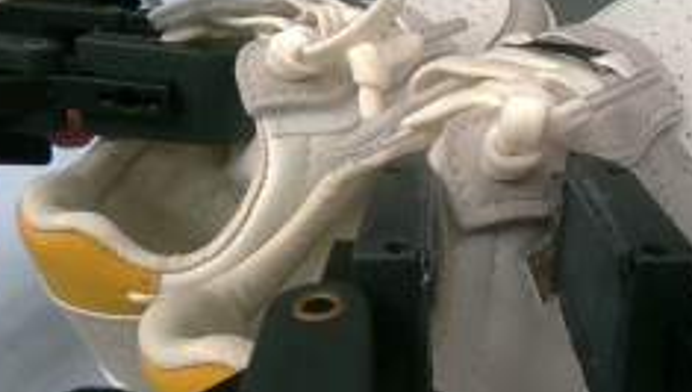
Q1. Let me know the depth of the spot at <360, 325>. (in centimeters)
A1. 6.5 cm or so.

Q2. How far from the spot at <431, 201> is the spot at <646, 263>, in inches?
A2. Around 1.2 in.

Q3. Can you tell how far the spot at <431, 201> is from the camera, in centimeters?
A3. Somewhere near 8.7 cm.

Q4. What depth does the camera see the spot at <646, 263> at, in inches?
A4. Its depth is about 2.6 in.

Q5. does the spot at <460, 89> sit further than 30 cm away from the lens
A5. nope

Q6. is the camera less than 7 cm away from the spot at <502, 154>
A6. nope

